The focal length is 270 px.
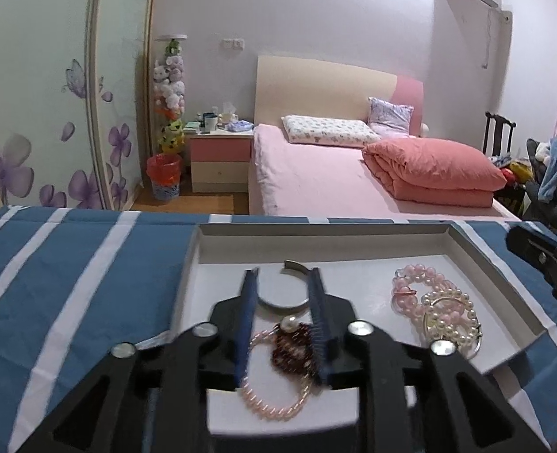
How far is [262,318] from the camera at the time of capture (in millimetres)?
223

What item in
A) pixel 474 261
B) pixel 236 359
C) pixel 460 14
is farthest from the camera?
pixel 460 14

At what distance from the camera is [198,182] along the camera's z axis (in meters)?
1.933

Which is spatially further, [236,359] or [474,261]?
[474,261]

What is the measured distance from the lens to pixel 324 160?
1495 mm

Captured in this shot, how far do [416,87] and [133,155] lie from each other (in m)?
2.382

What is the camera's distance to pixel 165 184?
1.772 metres

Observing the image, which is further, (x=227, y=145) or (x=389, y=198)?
(x=227, y=145)

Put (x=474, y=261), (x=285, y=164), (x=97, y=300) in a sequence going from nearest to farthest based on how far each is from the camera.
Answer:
(x=97, y=300) → (x=474, y=261) → (x=285, y=164)

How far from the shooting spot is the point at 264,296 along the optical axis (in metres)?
0.244

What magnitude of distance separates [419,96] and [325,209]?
178.7 centimetres

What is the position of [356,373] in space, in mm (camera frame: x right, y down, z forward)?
(22, 42, 67)

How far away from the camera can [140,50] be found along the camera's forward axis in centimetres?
148.9

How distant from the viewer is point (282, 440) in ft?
0.413

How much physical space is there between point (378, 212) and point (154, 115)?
1737mm

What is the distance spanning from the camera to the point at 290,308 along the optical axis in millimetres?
224

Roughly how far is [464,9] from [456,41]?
1.433ft

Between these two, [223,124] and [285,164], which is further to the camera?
[223,124]

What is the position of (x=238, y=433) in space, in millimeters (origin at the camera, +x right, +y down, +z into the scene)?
(-25, 132, 135)

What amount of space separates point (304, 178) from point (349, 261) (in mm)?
993

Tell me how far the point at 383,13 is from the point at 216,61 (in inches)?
57.70

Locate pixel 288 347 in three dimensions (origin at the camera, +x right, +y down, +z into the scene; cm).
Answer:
(0.7, 9.1, 19.1)

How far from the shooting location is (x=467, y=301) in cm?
22.7
